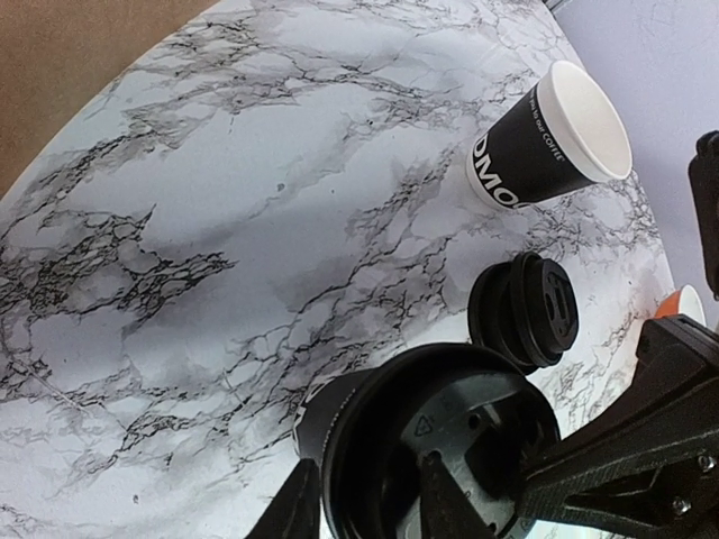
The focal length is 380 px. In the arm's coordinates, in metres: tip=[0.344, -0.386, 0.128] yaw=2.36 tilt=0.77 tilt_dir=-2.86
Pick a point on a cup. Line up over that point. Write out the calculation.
Cup: pixel (560, 143)
Spot straight below the gripper: (369, 474)
Gap right in the picture ≈ 0.140 m
Gap up in the picture ≈ 0.151 m
Picture right, in the arm's axes = (cos(yaw), sin(yaw)) = (cos(2.36), sin(2.36)) = (-0.710, 0.704)
Picture up, in the arm's axes = (-sin(yaw), cos(yaw)) = (-0.704, -0.710)
Move = gap right * picture right + gap up * picture up = 0.140 * (-0.710, 0.704) + 0.151 * (-0.704, -0.710) = (-0.206, -0.009) m
New position = tip + move = (0.344, -0.386) + (-0.206, -0.009) = (0.138, -0.395) m
Distance to move = sqrt((-0.206)^2 + (-0.009)^2) = 0.206 m
Lined up before moving (within 0.02 m)? 0.206 >= 0.02, so no
